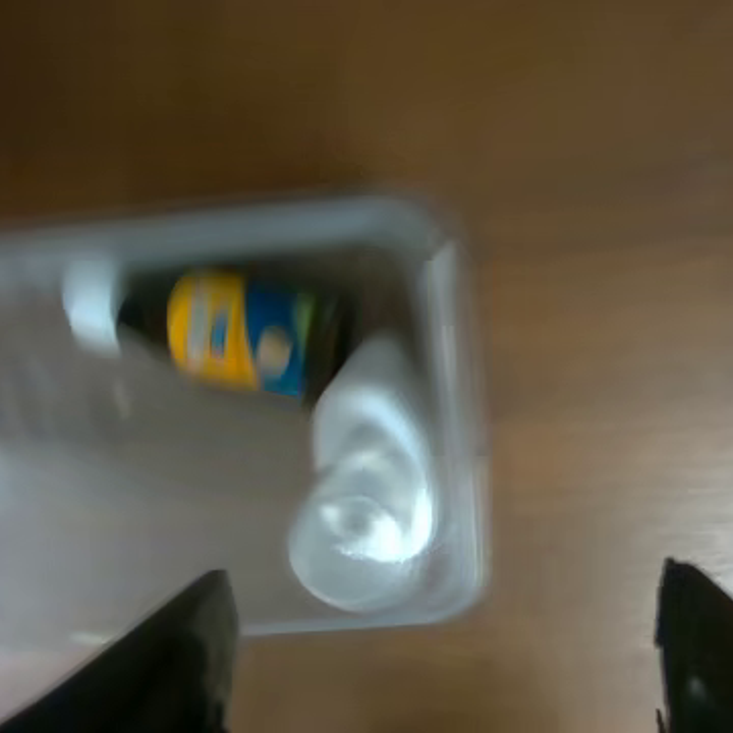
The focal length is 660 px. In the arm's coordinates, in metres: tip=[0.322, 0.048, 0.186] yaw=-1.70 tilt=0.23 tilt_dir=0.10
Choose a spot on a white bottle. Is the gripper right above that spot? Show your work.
White bottle: pixel (367, 520)
Going straight down, the gripper lands at: (449, 352)
Offset right in the picture ≈ -0.017 m
Offset up in the picture ≈ -0.017 m
Picture right, in the arm's axes = (cos(yaw), sin(yaw)) = (cos(-1.70), sin(-1.70)) = (-0.129, -0.992)
Picture up, in the arm's axes = (-sin(yaw), cos(yaw)) = (0.992, -0.129)
Move = offset right · picture right + offset up · picture up = -0.017 · (-0.129, -0.992) + (-0.017) · (0.992, -0.129) = (-0.015, 0.019) m
Goal = tip + move = (0.322, 0.048) + (-0.015, 0.019) = (0.307, 0.067) m
Distance to move = √((-0.015)² + 0.019²) = 0.024 m
Lined up (within 0.02 m)? 0.024 ≥ 0.02, so no
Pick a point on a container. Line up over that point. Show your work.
Container: pixel (23, 479)
Going straight down, the gripper lands at: (449, 352)
Offset right in the picture ≈ -0.206 m
Offset up in the picture ≈ -0.065 m
Picture right, in the arm's axes = (cos(yaw), sin(yaw)) = (cos(-1.70), sin(-1.70)) = (-0.129, -0.992)
Picture up, in the arm's axes = (-sin(yaw), cos(yaw)) = (0.992, -0.129)
Move = offset right · picture right + offset up · picture up = -0.206 · (-0.129, -0.992) + (-0.065) · (0.992, -0.129) = (-0.038, 0.213) m
Goal = tip + move = (0.322, 0.048) + (-0.038, 0.213) = (0.284, 0.261) m
Distance to move = √((-0.038)² + 0.213²) = 0.216 m
Already lined up (within 0.02 m)? 0.216 ≥ 0.02, so no
